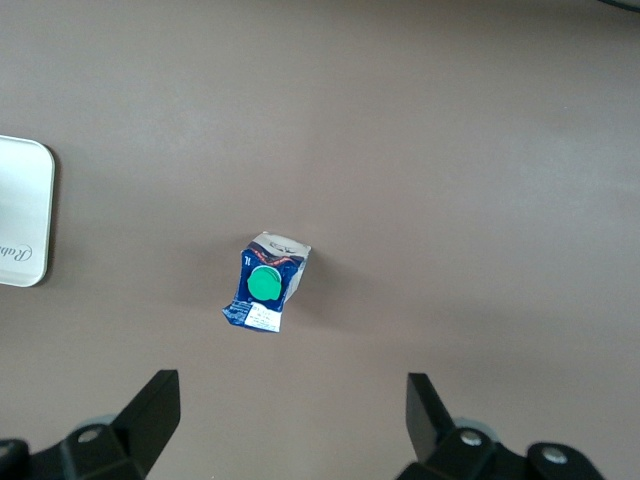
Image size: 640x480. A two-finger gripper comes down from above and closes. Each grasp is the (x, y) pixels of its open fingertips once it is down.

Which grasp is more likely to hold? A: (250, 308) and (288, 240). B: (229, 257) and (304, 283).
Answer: B

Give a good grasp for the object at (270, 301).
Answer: [[231, 280], [296, 299]]

